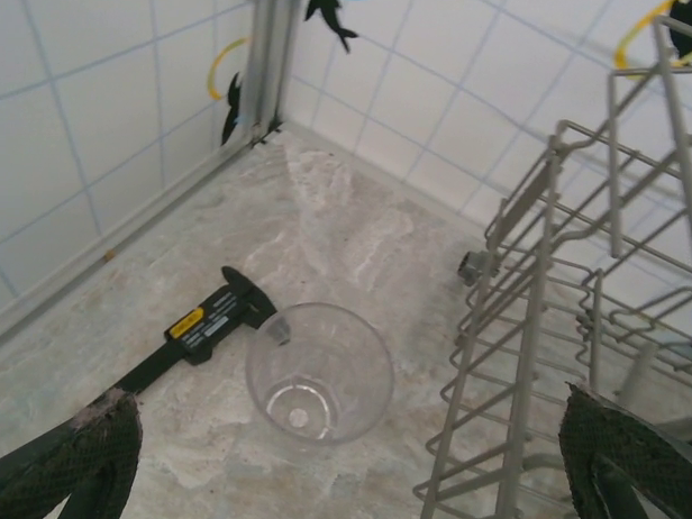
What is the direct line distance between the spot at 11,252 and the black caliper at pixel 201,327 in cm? Straight-line distance, the spot at 11,252 to the black caliper at pixel 201,327: 15.4 cm.
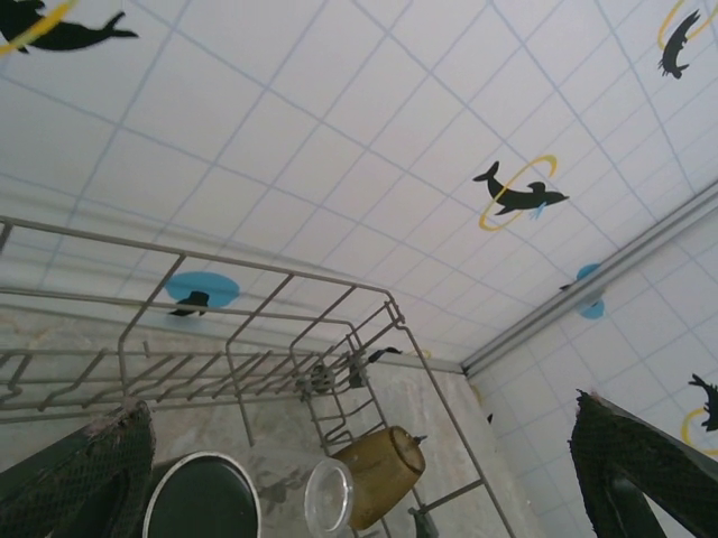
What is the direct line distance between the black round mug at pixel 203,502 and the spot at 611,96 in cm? Straight-line distance, the black round mug at pixel 203,502 to the spot at 611,96: 56.6 cm.
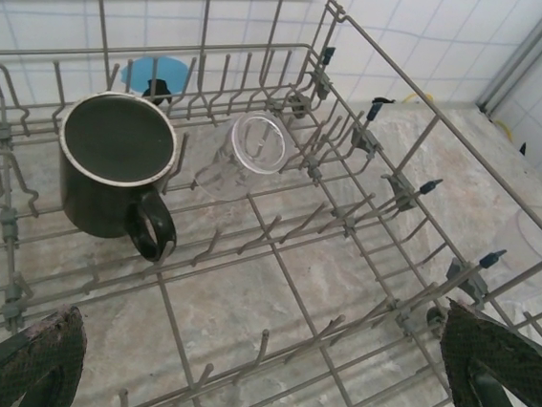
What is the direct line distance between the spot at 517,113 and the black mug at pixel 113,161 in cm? Straight-line distance, the spot at 517,113 to the black mug at pixel 113,161: 74.8 cm.
